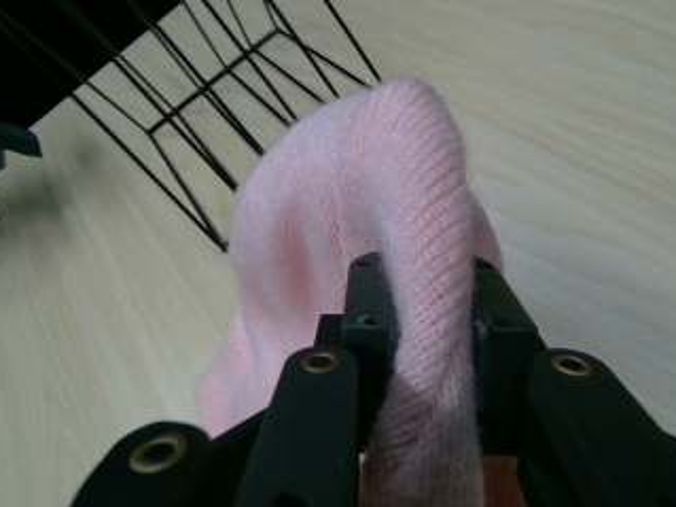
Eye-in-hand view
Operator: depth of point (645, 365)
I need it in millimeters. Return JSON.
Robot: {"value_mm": 190}
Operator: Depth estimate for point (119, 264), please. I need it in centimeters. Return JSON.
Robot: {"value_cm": 36.3}
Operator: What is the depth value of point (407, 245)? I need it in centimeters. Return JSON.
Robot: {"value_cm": 8.0}
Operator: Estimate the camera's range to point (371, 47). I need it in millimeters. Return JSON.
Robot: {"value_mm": 377}
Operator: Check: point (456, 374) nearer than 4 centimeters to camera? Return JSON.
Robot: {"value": false}
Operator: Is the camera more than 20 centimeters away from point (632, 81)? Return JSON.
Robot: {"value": true}
